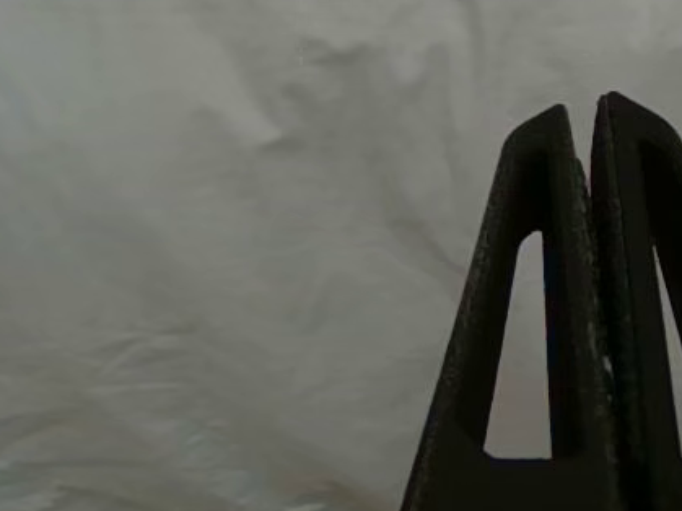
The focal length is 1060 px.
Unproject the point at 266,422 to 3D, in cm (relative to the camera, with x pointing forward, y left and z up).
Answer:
(55.8, 3.5, -8.4)

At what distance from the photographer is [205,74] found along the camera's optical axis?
0.496 m

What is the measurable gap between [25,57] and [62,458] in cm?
21.8

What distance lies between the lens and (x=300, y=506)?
59.9 centimetres

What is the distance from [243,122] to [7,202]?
0.383 ft

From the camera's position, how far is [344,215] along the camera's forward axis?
1.666ft

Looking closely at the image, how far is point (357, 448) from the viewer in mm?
562

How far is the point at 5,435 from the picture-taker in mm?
594

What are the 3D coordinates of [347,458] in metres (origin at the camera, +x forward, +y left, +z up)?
(0.566, -0.006, -0.105)

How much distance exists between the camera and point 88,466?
59.7 centimetres

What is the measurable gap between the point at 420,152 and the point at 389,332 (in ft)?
0.310

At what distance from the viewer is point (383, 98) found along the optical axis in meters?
0.487

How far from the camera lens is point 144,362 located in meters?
0.546

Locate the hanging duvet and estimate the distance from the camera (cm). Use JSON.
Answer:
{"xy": [261, 75], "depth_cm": 49.3}

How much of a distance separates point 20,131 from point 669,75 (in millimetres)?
298
